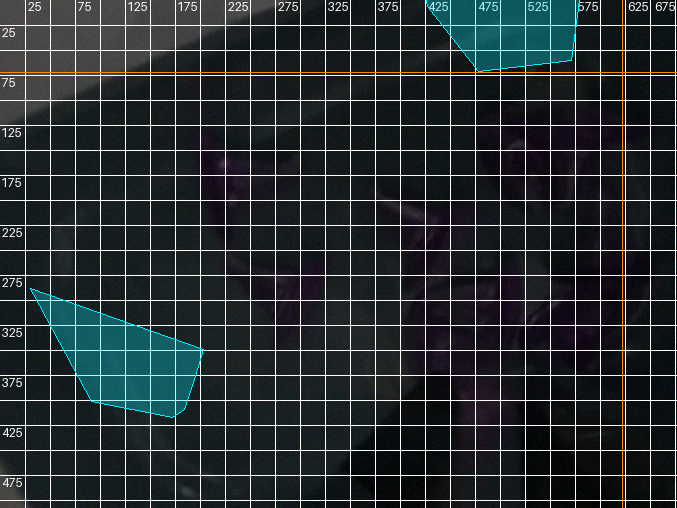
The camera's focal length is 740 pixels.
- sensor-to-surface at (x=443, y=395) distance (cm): 9.6
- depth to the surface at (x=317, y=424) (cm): 17.7
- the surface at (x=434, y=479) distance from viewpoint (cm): 7.1
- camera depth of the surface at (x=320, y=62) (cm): 15.9
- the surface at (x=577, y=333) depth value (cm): 15.8
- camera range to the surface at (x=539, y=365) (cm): 16.2
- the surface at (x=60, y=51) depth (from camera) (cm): 16.8
